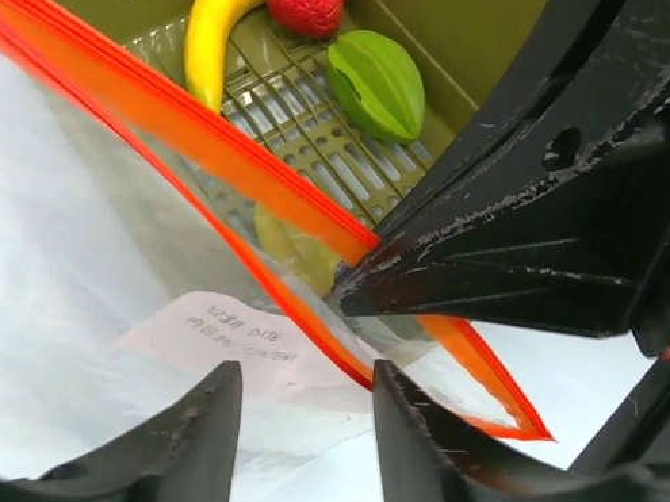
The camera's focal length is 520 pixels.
Prompt: If the yellow banana were moved to the opposite side of the gripper, would it then be to the left of the gripper from the camera's view? Answer in JSON.
Response: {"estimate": "no"}

Prompt: From the camera's view, which side of the gripper is the yellow banana not on, right or left? Answer in JSON.
Response: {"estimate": "right"}

